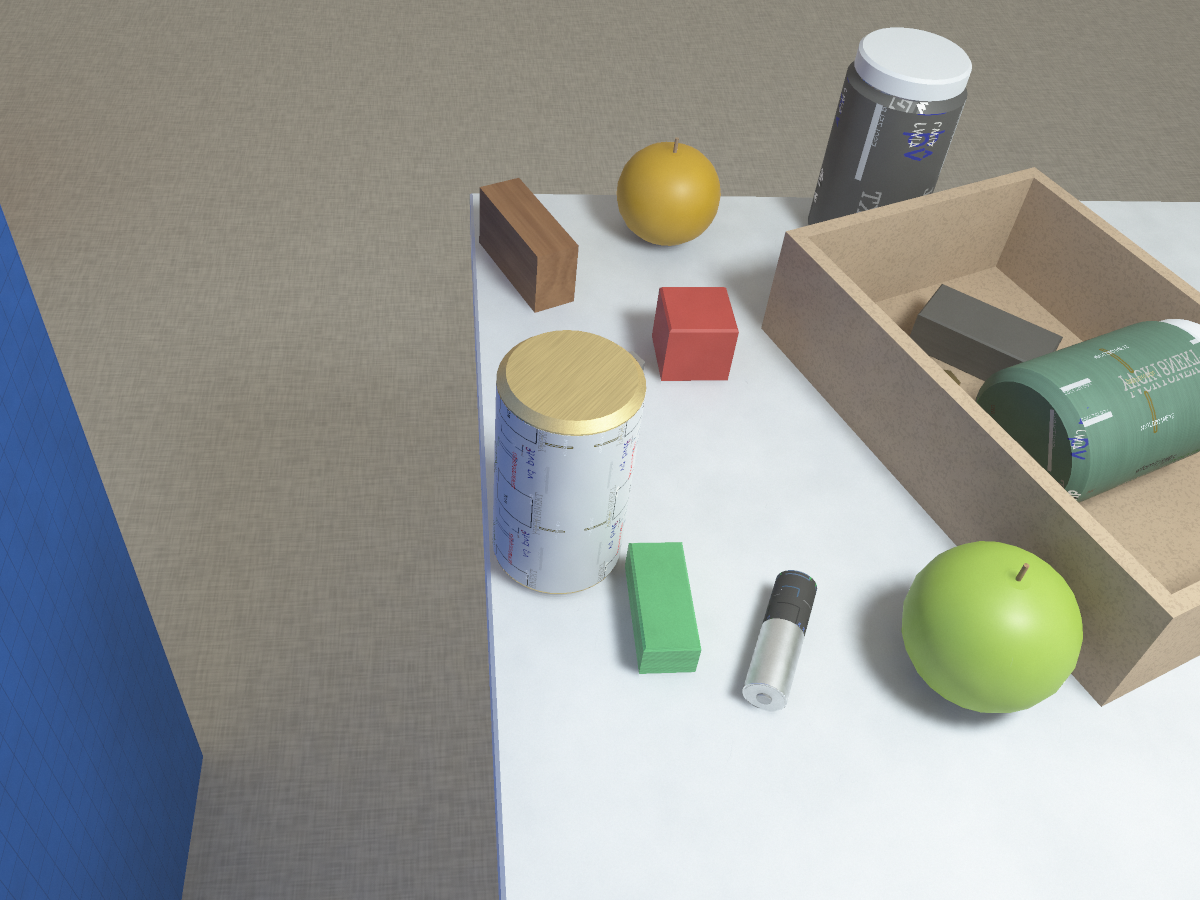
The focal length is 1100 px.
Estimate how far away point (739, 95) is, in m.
2.552
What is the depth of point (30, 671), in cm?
79.7
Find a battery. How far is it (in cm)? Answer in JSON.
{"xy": [780, 641], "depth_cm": 51.5}
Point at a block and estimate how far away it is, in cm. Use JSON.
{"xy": [527, 244], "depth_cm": 67.1}
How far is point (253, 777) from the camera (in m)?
1.321
